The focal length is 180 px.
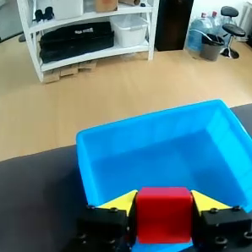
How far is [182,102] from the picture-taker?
1330 millimetres

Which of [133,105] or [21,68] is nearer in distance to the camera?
[133,105]

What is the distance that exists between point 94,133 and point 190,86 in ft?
4.603

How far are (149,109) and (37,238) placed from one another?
1170 millimetres

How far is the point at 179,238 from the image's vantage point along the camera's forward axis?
9.0 centimetres

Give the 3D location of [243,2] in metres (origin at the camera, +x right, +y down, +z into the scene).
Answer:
(1.431, -1.679, 1.539)

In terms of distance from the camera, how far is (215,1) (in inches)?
60.53

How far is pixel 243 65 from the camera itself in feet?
5.587

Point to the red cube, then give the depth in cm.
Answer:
[165,216], 9.3 cm

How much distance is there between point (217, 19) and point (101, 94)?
1.632m

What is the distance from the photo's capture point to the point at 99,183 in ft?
0.805

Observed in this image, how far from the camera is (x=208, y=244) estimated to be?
0.057 metres

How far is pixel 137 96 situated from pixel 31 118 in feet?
2.876

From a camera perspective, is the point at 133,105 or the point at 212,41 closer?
the point at 133,105

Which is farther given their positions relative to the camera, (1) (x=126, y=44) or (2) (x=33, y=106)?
(1) (x=126, y=44)

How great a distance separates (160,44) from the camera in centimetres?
173.6

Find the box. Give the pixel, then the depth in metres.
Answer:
(146, 124), 0.240 metres

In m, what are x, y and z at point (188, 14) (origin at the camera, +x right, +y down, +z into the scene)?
(0.582, -1.143, 1.473)

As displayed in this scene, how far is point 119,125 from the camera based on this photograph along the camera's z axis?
0.227 meters
